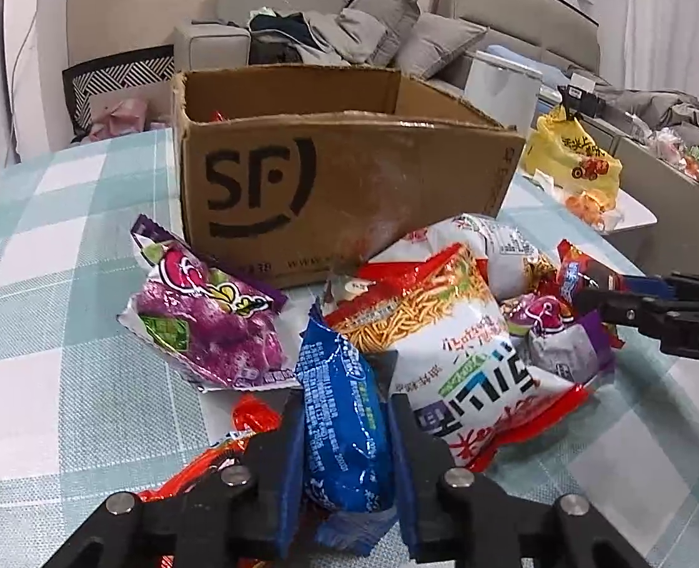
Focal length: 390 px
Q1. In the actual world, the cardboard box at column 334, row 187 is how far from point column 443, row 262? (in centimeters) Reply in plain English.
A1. A straight line from the cardboard box at column 334, row 187 to point column 443, row 262 would be 8.5 centimeters long.

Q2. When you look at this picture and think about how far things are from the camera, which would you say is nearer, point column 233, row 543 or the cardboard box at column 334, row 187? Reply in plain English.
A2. Between the cardboard box at column 334, row 187 and point column 233, row 543, the nearer to the camera turns out to be point column 233, row 543.

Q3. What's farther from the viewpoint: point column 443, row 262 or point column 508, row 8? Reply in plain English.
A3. Between point column 443, row 262 and point column 508, row 8, the object deeper in the scene is point column 508, row 8.

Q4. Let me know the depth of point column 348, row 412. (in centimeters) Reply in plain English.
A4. The distance from the camera to point column 348, row 412 is 10.6 centimeters.

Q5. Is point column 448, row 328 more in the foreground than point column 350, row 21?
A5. Yes

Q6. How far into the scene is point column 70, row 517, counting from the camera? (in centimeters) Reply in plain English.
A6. From the viewpoint of this photo, point column 70, row 517 is 12.2 centimeters away.

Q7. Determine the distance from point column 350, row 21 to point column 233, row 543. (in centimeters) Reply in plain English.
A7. Between point column 350, row 21 and point column 233, row 543, the distance is 190.9 centimeters.

